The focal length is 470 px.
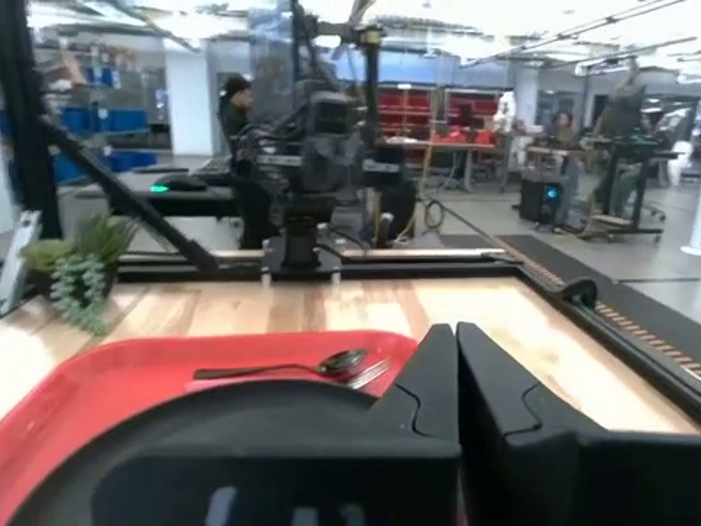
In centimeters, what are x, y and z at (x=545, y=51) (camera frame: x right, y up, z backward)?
(213.6, 231.3, -499.4)

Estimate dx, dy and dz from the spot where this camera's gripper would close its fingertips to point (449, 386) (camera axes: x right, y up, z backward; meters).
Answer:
(-0.007, 0.000, 0.035)

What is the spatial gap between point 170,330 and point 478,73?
5367 mm

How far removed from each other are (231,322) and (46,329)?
0.209 m

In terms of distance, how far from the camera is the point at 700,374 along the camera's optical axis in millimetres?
2040

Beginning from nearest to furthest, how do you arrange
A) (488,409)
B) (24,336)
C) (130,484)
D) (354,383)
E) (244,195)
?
(130,484) → (488,409) → (354,383) → (24,336) → (244,195)

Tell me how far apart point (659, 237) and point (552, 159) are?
1.415 metres

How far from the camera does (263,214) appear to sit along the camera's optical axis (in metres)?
1.178

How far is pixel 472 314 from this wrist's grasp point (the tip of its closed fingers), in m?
0.550

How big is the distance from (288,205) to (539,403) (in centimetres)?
67.1

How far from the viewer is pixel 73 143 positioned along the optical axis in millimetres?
685

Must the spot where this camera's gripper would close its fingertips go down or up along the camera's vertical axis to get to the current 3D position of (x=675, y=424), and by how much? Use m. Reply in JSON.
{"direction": "down", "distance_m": 0.125}

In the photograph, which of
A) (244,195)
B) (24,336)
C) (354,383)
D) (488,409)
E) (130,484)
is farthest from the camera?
(244,195)

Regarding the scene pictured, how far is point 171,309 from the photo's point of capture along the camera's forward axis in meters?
0.654

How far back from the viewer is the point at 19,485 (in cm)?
34.4

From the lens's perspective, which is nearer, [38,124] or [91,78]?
[38,124]

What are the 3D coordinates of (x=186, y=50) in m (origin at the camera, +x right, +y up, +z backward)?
(-1.631, 2.129, -4.942)

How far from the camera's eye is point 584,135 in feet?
16.057

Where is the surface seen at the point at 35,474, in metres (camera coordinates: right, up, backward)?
(-0.220, -0.149, -0.354)

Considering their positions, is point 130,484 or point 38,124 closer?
point 130,484

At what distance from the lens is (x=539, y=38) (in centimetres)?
491.0

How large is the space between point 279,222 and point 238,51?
4708 millimetres

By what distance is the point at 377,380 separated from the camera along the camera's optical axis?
0.470 metres

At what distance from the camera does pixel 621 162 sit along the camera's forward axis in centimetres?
448.8

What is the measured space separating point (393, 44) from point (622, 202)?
9.622 ft

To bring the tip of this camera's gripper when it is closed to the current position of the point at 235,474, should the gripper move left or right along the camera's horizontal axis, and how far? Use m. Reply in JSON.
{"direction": "left", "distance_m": 0.030}

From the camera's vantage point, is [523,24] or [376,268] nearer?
[376,268]
